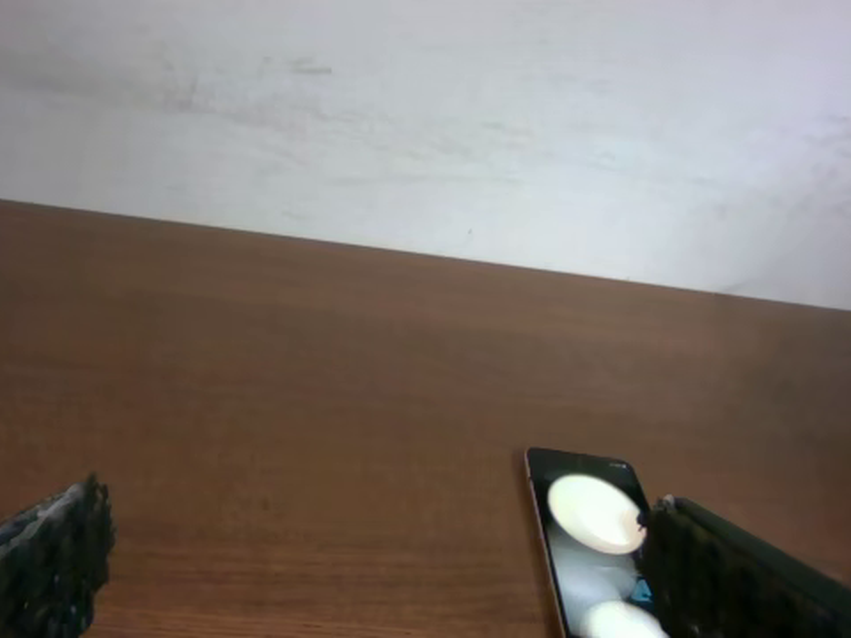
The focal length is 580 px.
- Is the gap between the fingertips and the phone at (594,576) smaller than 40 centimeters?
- yes
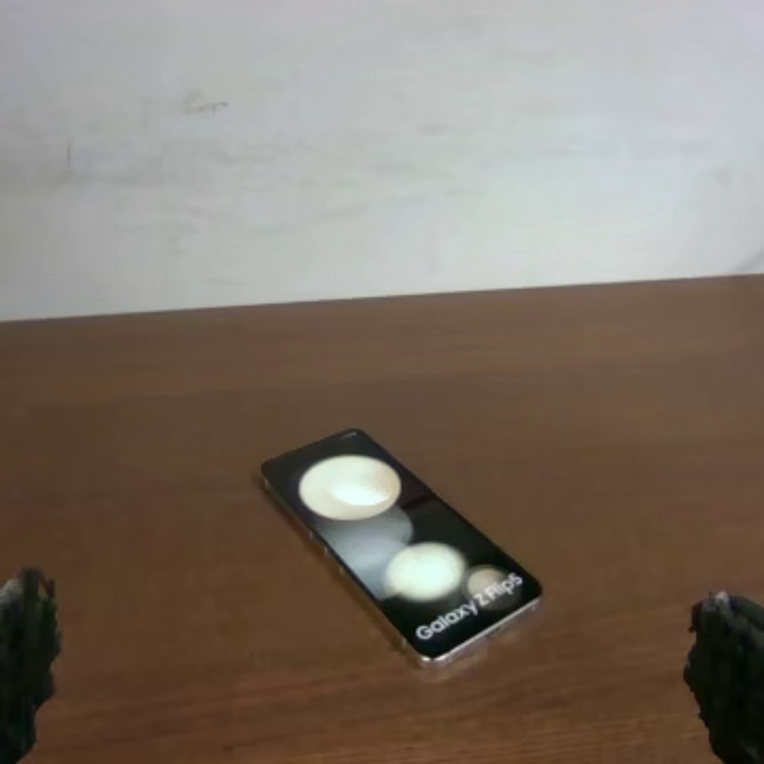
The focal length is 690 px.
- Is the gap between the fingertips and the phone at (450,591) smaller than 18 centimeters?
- no
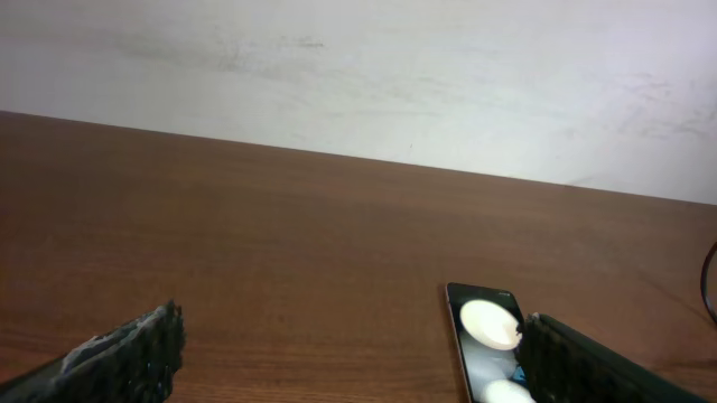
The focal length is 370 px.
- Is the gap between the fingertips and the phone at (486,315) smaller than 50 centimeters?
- yes
